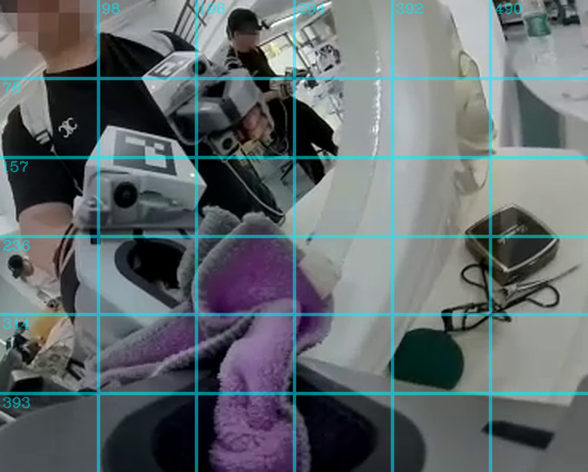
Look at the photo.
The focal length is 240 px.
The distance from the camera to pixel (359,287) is 0.121 meters.
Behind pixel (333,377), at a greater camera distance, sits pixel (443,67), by 0.042 meters.
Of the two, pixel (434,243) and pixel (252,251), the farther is pixel (434,243).
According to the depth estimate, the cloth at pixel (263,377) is 0.075 meters from the camera.
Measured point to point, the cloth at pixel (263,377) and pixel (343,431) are 0.032 meters apart.
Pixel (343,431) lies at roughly 0.065 meters from the camera.
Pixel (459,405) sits 0.057 meters from the camera.
